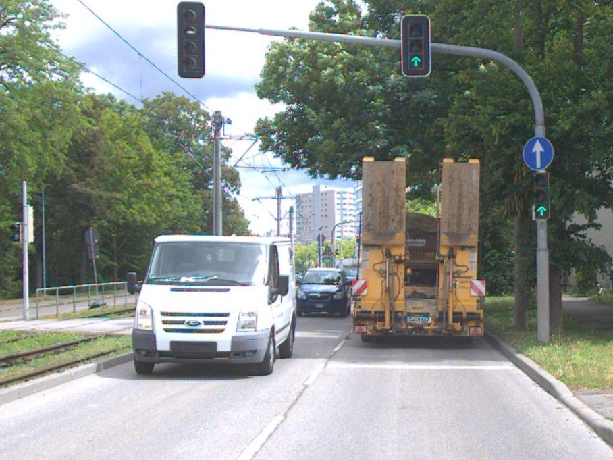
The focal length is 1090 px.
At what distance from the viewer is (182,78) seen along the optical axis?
20466mm

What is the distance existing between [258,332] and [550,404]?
4.79 meters

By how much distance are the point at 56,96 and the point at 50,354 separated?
95.0 ft

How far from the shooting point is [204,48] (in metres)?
20.3

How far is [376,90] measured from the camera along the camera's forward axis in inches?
1074

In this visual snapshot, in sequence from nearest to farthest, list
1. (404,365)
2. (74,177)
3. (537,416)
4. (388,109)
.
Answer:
1. (537,416)
2. (404,365)
3. (388,109)
4. (74,177)

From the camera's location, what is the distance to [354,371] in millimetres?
16281

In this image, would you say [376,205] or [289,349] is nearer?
[289,349]

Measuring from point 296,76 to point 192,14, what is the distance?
1065cm

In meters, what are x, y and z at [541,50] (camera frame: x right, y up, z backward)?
(4.64, 3.41, -21.38)

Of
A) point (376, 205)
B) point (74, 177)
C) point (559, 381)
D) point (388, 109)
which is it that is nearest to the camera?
point (559, 381)

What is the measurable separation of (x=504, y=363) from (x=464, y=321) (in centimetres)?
297

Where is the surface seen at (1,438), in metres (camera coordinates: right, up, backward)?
(-2.72, -1.79, -10.11)

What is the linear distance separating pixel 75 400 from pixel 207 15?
30.1 ft

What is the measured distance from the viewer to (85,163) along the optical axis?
6721 cm

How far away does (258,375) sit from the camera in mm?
15624

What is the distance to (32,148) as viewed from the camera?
157 ft

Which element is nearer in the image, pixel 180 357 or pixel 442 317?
pixel 180 357

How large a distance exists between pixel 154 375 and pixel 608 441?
311 inches

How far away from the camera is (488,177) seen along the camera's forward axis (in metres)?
22.4

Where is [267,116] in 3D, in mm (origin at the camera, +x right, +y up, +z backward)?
(-1061, 2972, -30522)

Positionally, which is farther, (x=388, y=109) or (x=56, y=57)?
(x=56, y=57)

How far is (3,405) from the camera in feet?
40.6
